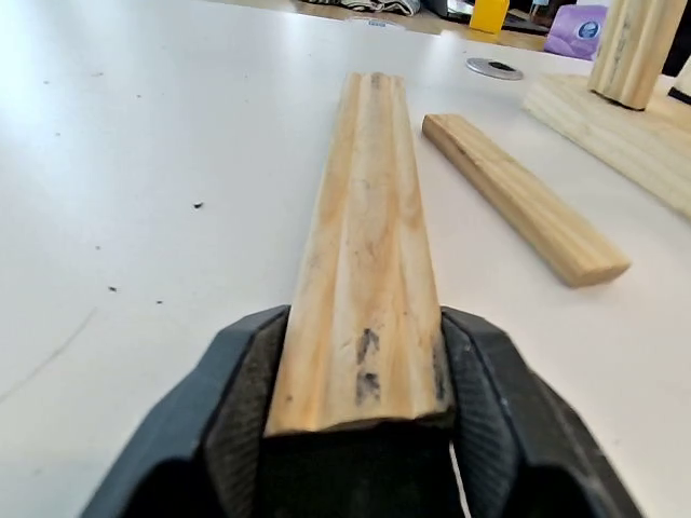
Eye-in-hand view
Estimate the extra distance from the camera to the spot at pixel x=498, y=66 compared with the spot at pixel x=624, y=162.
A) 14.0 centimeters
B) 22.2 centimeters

A) 14.0 centimeters

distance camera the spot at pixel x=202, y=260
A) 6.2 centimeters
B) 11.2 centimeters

B) 11.2 centimeters

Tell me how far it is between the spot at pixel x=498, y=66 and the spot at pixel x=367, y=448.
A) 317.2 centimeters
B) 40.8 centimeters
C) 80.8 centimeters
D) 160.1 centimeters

B) 40.8 centimeters

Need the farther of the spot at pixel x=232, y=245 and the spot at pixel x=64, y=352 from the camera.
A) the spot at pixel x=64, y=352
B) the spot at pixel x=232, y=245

B) the spot at pixel x=232, y=245

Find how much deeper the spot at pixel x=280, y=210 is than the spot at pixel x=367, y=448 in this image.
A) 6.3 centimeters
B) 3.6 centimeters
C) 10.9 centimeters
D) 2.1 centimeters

A) 6.3 centimeters

